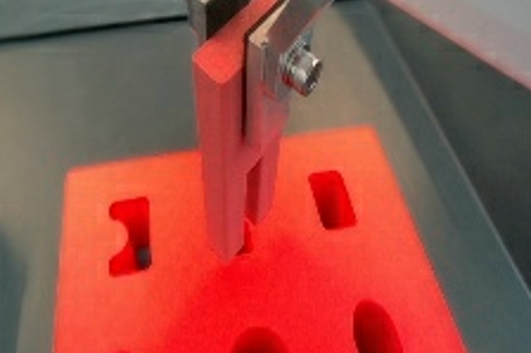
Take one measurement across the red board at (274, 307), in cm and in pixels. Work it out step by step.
Physical size ≈ 23.1 cm
Endpoints: (58, 307), (446, 307)
Apparent size = 446 − 58 = 388 px
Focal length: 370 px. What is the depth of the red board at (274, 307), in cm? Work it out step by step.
Depth = focal length × physical size ÷ apparent size = 370 × 23.1 ÷ 388 = 22.0 cm
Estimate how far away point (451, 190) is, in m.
0.322
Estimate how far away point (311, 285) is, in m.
0.225
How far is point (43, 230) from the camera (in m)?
0.297
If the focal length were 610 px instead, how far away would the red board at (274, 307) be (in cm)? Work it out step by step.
Depth = focal length × physical size ÷ apparent size = 610 × 23.1 ÷ 388 = 36.3 cm
